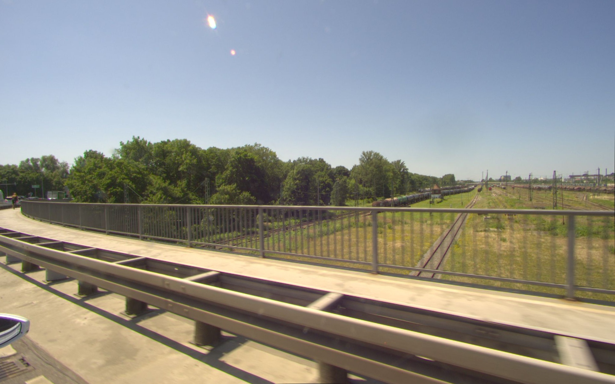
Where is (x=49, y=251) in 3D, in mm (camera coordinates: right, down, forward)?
(-3517, 704, 4282)

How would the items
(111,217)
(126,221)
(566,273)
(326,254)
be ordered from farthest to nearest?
(326,254)
(566,273)
(111,217)
(126,221)

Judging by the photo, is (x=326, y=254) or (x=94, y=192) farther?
(x=94, y=192)

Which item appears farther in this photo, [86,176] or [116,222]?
[86,176]

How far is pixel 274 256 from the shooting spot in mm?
44042

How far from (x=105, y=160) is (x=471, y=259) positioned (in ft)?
243

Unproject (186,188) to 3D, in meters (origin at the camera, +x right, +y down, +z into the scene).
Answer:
(-28.92, -2.11, 75.06)

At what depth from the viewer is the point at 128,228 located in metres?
9.45

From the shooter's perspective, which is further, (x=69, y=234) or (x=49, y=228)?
(x=49, y=228)

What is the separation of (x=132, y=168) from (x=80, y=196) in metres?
13.2

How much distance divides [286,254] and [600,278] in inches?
1389

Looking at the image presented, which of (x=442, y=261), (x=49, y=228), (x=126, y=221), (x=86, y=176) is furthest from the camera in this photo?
(x=86, y=176)

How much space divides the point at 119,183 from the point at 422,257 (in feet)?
195

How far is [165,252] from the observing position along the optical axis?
7054 mm

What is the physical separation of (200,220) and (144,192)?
71.1 m

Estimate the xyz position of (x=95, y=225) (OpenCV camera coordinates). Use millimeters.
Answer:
(-7467, 922, 11051)

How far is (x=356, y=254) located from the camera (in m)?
44.4

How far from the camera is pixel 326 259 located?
4228 centimetres

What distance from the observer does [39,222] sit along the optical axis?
1527 cm

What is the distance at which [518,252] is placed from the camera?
44002 mm

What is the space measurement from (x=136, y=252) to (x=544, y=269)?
4214 centimetres

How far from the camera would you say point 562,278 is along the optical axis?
31.7 meters

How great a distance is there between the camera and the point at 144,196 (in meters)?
70.2
